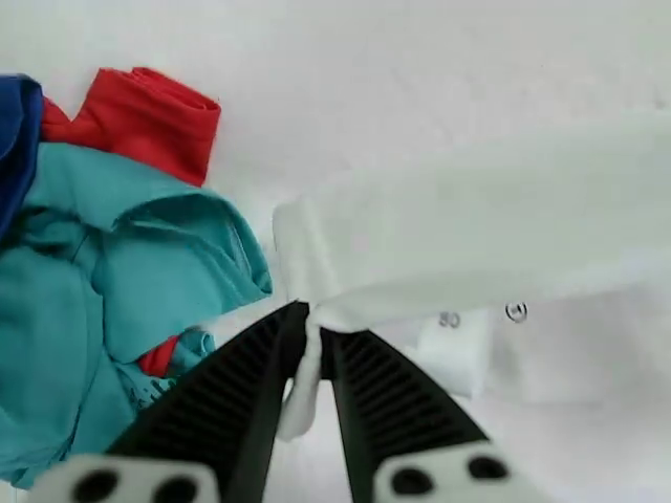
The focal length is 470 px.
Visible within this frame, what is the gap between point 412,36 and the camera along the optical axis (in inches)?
8.91

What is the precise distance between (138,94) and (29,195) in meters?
0.068

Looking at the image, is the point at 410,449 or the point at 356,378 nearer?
the point at 410,449

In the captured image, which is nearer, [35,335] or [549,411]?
[35,335]

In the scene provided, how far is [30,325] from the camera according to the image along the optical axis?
0.710 ft

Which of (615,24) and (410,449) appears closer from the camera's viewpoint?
(410,449)

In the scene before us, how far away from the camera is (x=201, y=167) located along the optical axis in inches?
9.47

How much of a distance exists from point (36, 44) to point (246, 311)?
0.176 meters

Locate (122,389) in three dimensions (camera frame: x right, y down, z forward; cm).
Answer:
(-10.9, 7.1, 24.3)

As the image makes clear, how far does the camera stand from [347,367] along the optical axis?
0.107 m

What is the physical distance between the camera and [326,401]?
0.272 meters

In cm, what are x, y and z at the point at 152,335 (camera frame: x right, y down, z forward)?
(-9.1, 4.2, 23.7)

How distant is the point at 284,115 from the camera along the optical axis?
0.787ft

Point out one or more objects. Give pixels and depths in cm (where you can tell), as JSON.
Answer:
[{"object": "blue shirt", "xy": [13, 137], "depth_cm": 21.5}, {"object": "crumpled teal shirt", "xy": [106, 315], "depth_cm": 23.4}, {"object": "white shirt", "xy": [472, 241]}, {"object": "red shirt", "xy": [148, 116], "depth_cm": 22.7}]

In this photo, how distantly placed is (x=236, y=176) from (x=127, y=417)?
0.137 metres

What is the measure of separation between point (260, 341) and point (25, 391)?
0.574 feet

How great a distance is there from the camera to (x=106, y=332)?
0.236 metres

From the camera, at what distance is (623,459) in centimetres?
26.4
